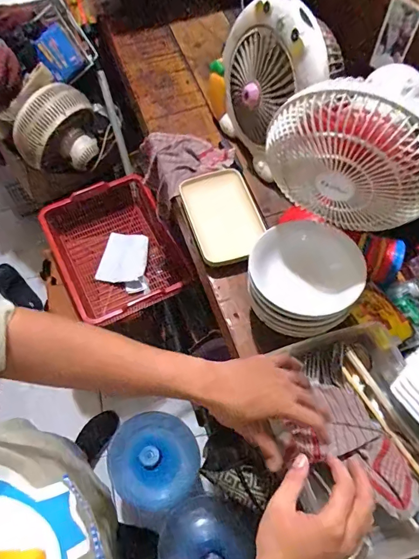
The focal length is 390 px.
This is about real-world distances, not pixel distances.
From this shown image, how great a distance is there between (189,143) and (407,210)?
0.474 metres

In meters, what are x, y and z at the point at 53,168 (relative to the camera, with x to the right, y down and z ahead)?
(-0.459, -0.323, 1.130)

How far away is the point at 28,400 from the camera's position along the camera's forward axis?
1.301 meters

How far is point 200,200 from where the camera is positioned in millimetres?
745

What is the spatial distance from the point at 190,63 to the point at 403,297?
0.686 metres

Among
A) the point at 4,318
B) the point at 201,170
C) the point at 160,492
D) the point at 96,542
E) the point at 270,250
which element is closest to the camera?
the point at 4,318

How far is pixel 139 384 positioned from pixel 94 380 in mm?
50

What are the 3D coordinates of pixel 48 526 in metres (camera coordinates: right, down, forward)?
(-0.161, 0.248, 0.358)

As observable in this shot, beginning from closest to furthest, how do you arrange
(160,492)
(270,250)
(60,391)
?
(270,250), (160,492), (60,391)

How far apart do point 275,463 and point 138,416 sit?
77.1cm

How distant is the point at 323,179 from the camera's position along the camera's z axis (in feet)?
1.710

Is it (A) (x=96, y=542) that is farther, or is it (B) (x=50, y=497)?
(A) (x=96, y=542)

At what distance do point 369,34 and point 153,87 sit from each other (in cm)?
44.6

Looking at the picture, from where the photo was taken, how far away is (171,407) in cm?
144.1

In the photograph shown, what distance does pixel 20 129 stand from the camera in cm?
103.9

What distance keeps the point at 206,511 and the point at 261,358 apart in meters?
0.728

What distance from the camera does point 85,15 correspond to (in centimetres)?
104.1

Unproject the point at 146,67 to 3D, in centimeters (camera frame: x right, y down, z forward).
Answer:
(-15.1, -49.5, 94.7)

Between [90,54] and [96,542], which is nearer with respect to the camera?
[96,542]

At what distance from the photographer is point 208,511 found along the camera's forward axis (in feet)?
3.264

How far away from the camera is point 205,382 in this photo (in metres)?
0.439

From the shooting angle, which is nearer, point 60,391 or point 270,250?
point 270,250

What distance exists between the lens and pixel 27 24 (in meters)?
1.047
